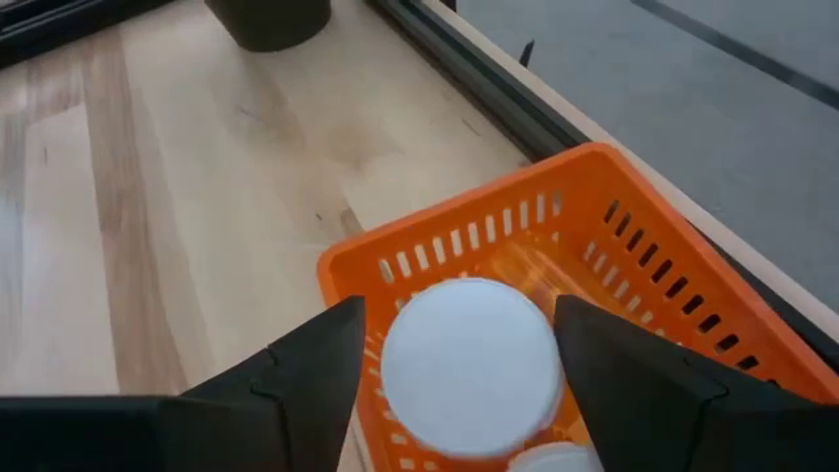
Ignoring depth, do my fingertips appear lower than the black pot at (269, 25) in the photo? yes
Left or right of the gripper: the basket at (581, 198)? right
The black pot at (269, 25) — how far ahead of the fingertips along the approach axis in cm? 23.8
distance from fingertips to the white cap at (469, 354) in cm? 1.1
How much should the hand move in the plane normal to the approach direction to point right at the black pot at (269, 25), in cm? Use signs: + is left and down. 11.8, -9.2
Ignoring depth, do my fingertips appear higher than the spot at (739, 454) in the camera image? yes
